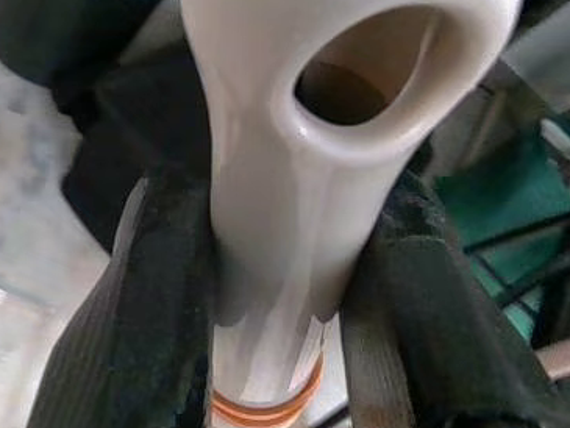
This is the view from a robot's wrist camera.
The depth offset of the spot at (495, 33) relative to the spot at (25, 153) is -0.791 m.
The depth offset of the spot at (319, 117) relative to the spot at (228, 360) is -0.042 m.
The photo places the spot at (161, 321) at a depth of 0.066 m.
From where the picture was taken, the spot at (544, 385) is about 0.066 m away.
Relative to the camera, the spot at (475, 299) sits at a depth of 0.070 m.
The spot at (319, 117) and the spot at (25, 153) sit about 0.875 m from each other.
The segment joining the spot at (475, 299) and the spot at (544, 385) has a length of 0.010 m.
